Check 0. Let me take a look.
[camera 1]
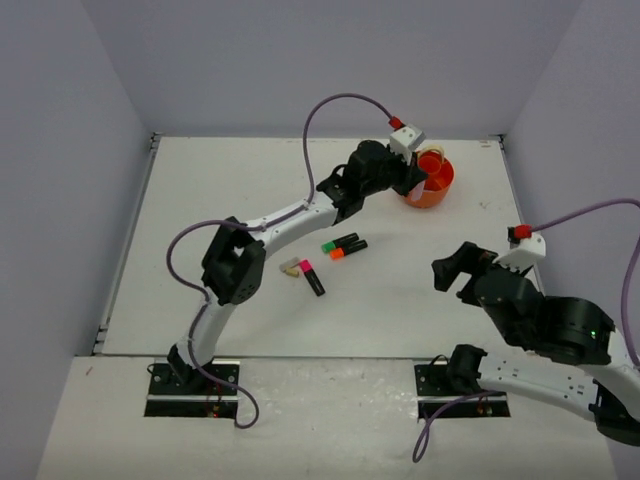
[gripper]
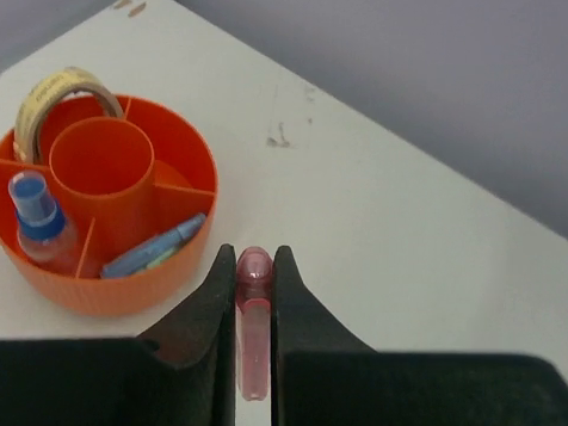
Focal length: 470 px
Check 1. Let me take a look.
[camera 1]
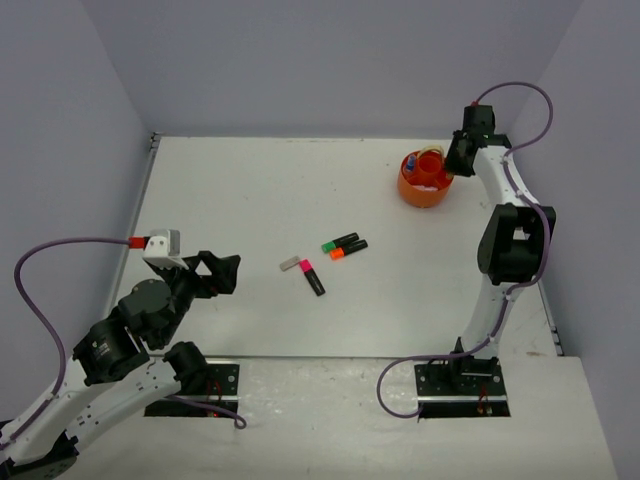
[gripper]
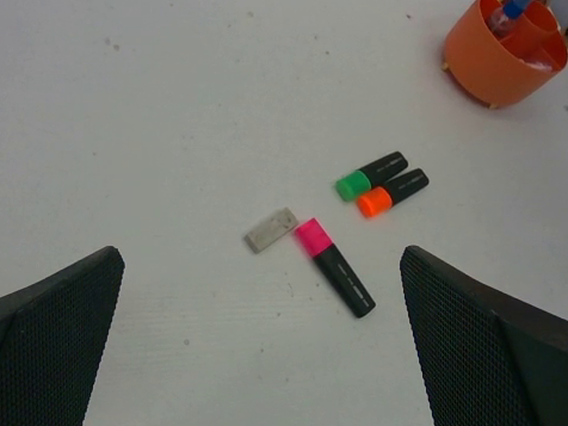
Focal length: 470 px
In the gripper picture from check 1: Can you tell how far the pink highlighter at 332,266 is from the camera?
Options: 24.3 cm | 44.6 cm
44.6 cm

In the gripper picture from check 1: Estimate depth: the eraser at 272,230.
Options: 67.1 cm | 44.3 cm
44.3 cm

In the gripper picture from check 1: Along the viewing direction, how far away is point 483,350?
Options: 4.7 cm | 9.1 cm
9.1 cm

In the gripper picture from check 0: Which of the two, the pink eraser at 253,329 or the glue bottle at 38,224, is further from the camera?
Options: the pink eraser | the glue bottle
the glue bottle

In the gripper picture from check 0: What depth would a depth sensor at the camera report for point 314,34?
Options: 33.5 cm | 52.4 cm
52.4 cm

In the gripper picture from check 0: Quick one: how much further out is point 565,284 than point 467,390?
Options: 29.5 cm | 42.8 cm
42.8 cm

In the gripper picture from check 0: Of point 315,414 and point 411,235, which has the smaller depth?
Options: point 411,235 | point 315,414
point 315,414

